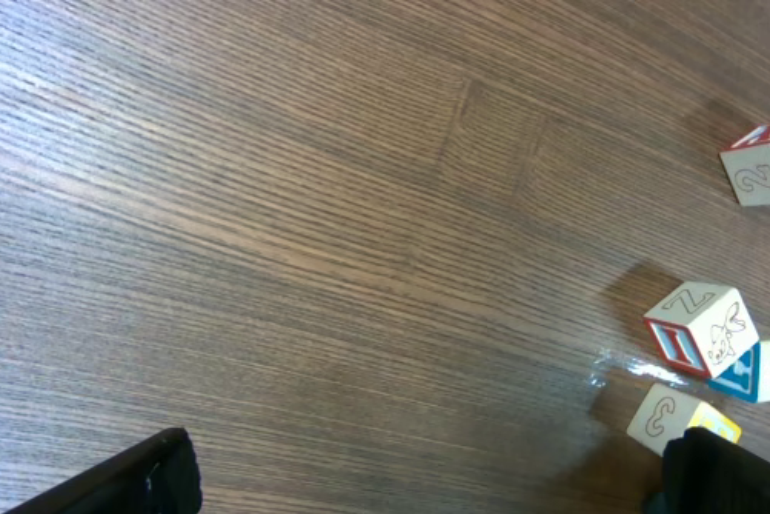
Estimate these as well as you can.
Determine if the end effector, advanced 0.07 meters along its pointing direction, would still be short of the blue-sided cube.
yes
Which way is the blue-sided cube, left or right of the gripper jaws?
right
